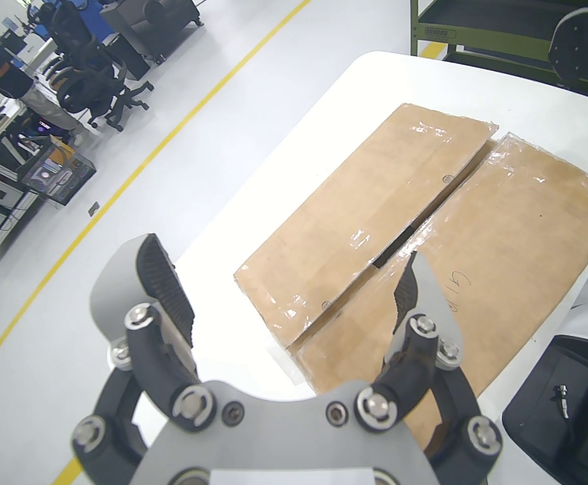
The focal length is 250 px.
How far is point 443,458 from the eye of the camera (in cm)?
6.2

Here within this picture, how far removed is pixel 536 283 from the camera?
0.621 feet

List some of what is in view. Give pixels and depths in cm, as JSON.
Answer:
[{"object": "box", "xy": [445, 216], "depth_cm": 23.0}, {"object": "green shelf cart", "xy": [488, 16], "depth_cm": 77.1}]

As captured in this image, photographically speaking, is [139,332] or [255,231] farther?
[255,231]

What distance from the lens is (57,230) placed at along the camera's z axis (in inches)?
78.91

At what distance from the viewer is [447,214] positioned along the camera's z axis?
230 millimetres

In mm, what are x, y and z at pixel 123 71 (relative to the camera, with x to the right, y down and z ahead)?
(-1722, -1721, 2291)

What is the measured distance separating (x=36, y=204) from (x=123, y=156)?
1304mm

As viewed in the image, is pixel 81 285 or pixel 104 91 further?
pixel 104 91

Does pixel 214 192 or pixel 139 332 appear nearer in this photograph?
pixel 139 332

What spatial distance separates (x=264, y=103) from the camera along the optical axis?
172.4cm

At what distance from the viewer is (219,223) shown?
1.821 feet

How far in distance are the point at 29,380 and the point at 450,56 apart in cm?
310.8

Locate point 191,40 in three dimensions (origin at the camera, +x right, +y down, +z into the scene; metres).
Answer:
(-1.219, -2.398, 2.740)

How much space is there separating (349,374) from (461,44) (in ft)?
3.559

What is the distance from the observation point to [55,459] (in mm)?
1137

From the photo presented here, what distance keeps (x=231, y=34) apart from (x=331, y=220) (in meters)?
3.090

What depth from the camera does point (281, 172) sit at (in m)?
0.552
